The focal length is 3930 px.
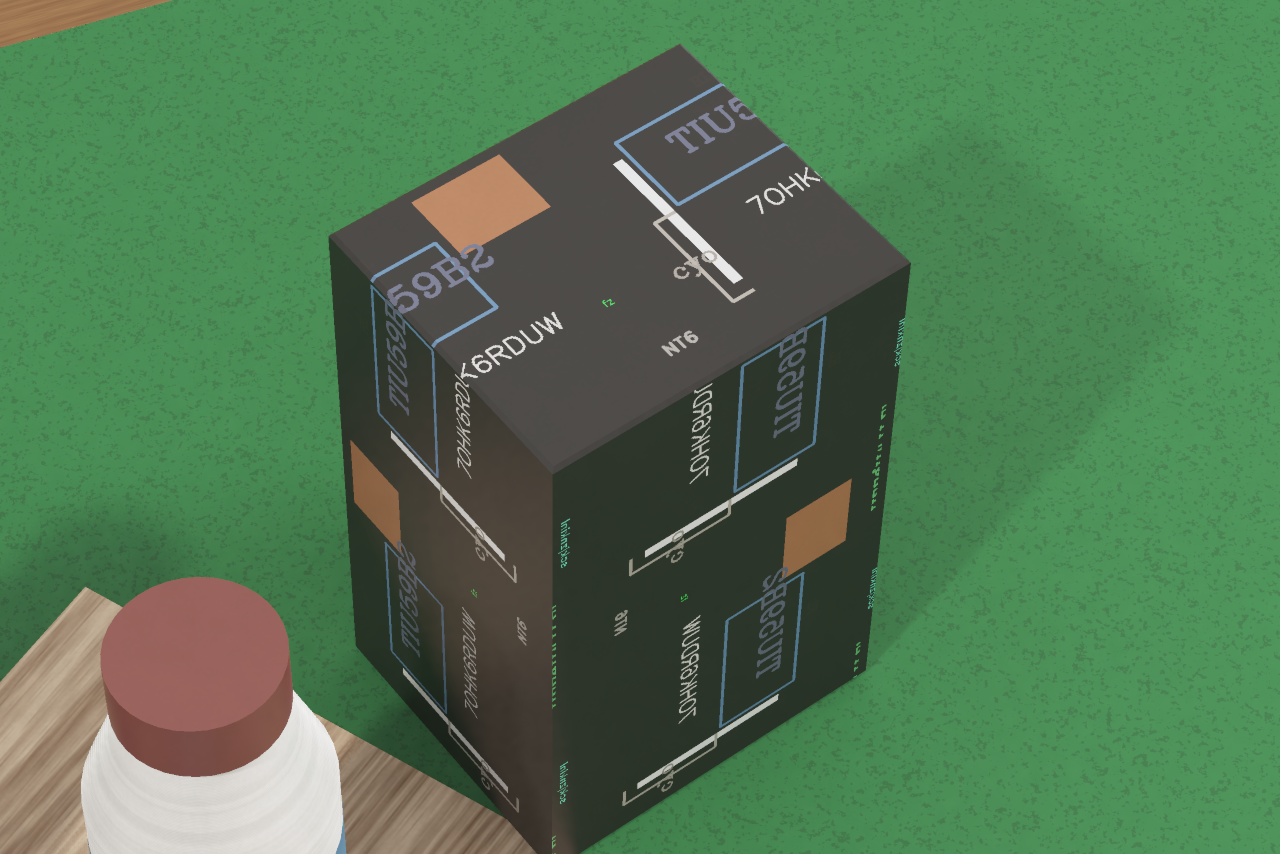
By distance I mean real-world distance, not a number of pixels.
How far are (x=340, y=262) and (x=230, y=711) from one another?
9.6 cm

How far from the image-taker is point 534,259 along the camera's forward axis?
0.68m

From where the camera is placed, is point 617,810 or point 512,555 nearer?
point 512,555

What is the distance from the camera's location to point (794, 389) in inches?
26.80

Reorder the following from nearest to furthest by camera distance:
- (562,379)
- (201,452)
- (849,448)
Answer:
(562,379)
(849,448)
(201,452)

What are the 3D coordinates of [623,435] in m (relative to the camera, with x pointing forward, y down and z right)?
(0.654, 0.001, -0.003)

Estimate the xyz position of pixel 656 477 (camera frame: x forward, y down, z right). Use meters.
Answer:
(0.670, 0.009, 0.003)

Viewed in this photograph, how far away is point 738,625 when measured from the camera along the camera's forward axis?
0.73 meters

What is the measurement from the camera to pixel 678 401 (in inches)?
25.90

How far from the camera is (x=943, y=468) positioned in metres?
0.81

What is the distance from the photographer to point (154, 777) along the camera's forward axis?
632 mm

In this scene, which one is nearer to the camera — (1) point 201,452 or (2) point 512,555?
(2) point 512,555

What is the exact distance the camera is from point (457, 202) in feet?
2.24

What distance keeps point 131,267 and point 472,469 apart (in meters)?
0.18

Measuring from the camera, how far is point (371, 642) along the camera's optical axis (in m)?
0.77

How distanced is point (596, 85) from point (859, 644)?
0.17 metres

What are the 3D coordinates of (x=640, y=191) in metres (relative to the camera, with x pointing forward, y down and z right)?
(0.685, -0.041, 0.000)

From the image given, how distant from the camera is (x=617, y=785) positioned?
2.422 feet

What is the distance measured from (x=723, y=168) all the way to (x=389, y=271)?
0.06 m

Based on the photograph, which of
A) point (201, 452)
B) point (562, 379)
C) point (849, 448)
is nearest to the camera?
point (562, 379)

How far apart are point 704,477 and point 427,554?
63 mm

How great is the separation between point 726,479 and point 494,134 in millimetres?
196

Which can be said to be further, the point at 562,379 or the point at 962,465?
the point at 962,465
